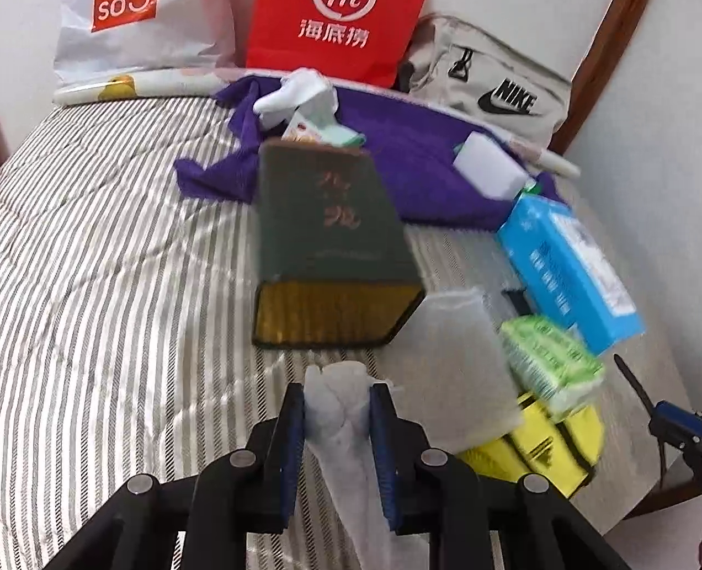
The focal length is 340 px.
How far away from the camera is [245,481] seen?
65 millimetres

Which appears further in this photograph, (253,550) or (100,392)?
(100,392)

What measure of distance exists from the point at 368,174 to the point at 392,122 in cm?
24.8

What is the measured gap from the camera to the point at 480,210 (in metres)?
0.29

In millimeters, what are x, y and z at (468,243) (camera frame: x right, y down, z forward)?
(109, -39, 301)

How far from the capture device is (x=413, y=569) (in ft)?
0.29

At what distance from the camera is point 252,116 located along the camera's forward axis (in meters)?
0.27

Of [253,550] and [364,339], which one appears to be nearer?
[253,550]

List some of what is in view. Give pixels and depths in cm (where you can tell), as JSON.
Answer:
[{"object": "white cloth", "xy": [342, 420], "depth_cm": 11.1}, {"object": "striped bedcover", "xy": [67, 310], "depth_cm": 15.2}, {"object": "purple cloth", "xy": [396, 161], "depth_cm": 34.5}, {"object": "clear plastic bag", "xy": [452, 361]}, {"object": "red Hi bag", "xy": [342, 6]}, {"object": "dark green tin", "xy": [331, 234], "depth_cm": 15.8}]

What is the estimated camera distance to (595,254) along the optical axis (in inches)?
10.26

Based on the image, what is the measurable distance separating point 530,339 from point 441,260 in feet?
0.33

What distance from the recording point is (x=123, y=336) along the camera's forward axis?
158 mm

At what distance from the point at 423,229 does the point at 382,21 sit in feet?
1.10

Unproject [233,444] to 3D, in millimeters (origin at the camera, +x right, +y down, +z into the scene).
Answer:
(-57, 77, 144)

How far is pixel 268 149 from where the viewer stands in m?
0.20

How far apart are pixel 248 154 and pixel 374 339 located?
0.494 ft

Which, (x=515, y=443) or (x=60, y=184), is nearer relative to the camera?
(x=515, y=443)

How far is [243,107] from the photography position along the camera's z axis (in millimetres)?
285
